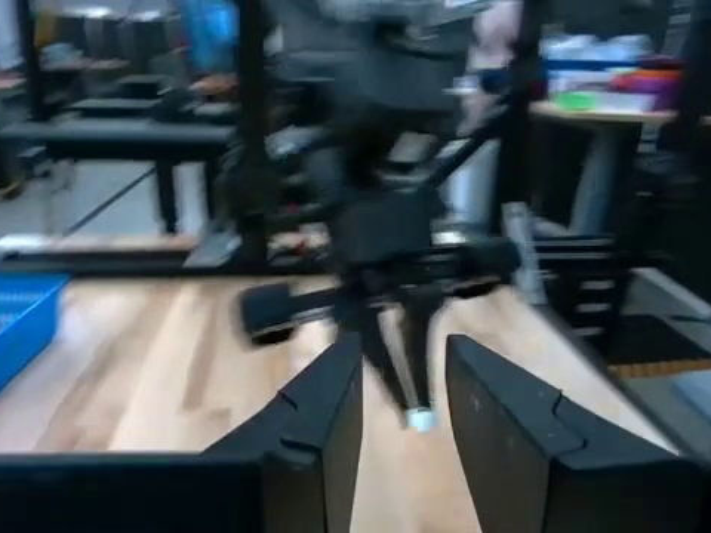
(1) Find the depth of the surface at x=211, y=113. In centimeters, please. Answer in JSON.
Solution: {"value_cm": 103.3}
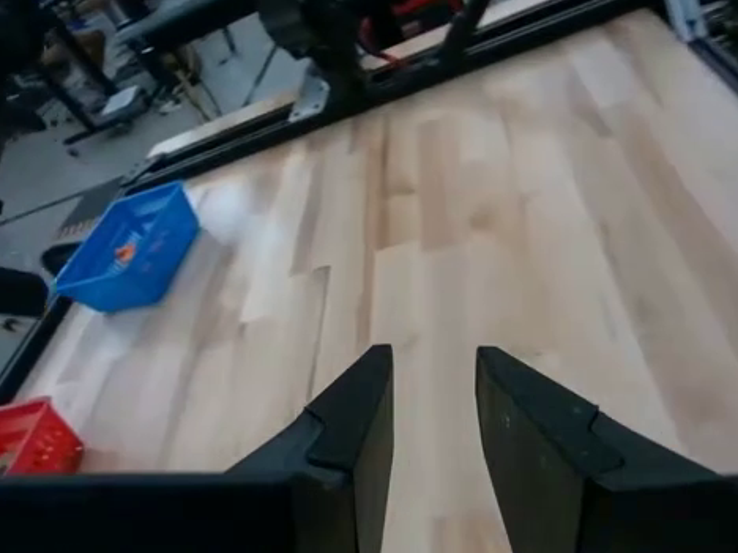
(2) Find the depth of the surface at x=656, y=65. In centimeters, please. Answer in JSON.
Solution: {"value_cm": 46.9}
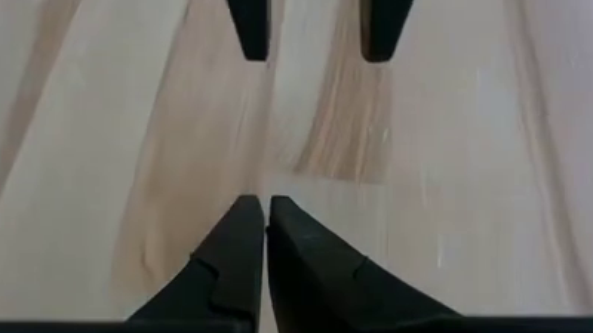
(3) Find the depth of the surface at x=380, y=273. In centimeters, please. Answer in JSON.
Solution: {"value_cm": 7.4}
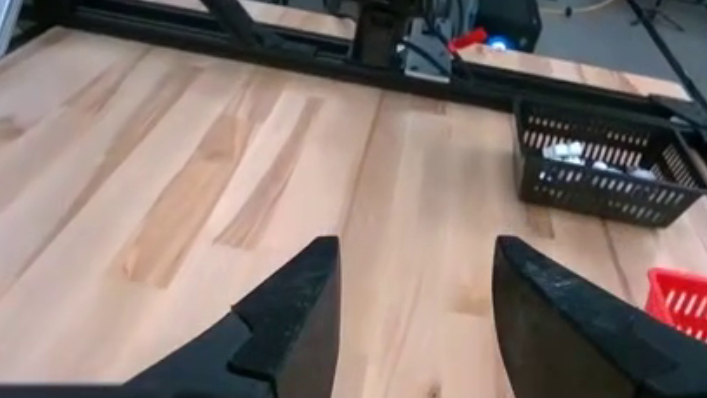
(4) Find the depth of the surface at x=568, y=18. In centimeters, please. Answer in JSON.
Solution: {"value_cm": 345.3}
